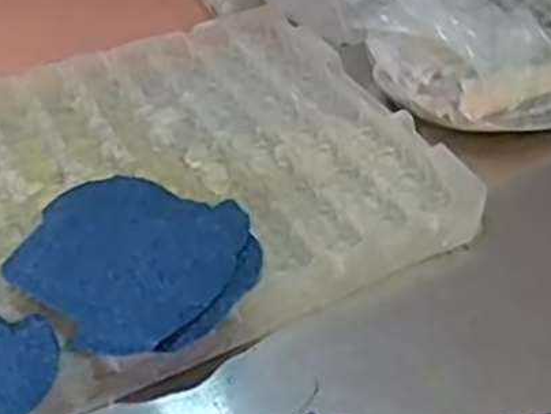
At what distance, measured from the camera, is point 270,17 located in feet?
3.023

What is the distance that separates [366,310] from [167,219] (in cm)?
15.7

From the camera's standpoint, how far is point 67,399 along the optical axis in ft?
1.842

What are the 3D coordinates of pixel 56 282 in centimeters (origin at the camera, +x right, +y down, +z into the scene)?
(-14.0, 4.9, 60.0)

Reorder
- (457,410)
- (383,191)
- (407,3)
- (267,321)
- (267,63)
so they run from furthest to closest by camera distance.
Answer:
(267,63) → (407,3) → (383,191) → (267,321) → (457,410)

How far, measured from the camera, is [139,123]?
30.71 inches

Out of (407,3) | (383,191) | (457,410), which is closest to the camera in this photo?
(457,410)

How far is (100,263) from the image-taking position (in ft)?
2.002

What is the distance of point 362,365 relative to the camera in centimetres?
57.6

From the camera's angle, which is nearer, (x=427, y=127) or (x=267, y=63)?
(x=427, y=127)

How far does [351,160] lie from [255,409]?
0.246 meters

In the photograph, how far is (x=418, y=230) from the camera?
2.079 feet

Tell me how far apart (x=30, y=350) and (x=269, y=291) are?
0.491ft

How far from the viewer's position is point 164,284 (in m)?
0.588

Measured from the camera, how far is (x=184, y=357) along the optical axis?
0.569 meters

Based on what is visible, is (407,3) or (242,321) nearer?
(242,321)

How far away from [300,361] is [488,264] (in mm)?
165

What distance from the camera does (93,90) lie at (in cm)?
83.3

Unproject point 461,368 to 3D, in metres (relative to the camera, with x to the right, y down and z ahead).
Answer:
(0.125, 0.108, 0.568)

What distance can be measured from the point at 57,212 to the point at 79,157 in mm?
91

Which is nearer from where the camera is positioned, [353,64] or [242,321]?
[242,321]

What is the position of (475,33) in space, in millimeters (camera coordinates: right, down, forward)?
(174, -152, 734)

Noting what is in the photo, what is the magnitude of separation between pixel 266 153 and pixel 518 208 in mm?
216
